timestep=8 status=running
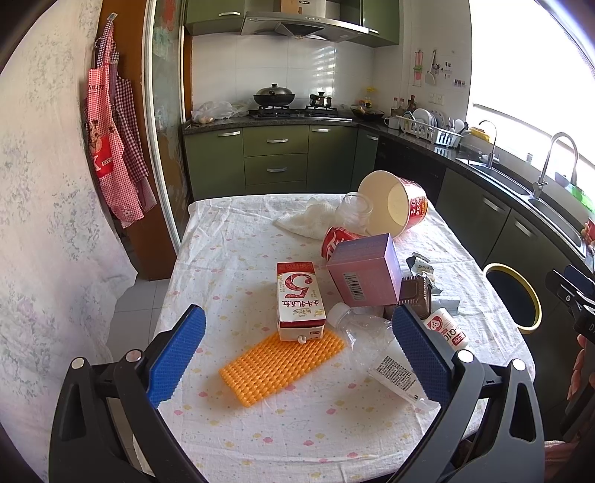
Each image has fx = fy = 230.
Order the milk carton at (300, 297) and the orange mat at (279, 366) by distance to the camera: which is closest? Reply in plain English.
Weighing the milk carton at (300, 297) against the orange mat at (279, 366) for camera distance, the nearer is the orange mat.
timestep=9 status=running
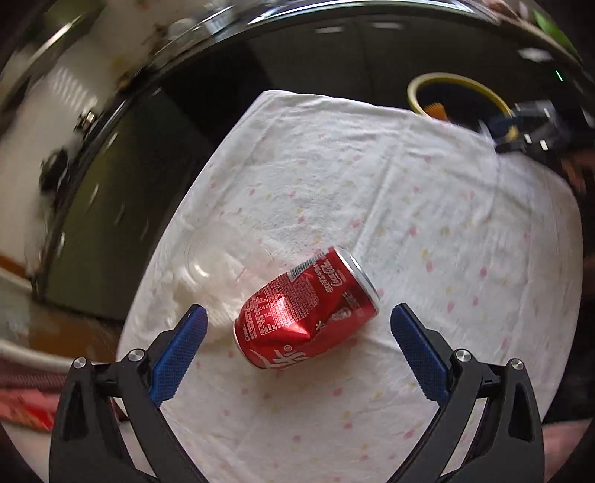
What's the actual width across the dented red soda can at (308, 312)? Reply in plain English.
The real-world width of the dented red soda can at (308, 312) is close to 7.3cm.
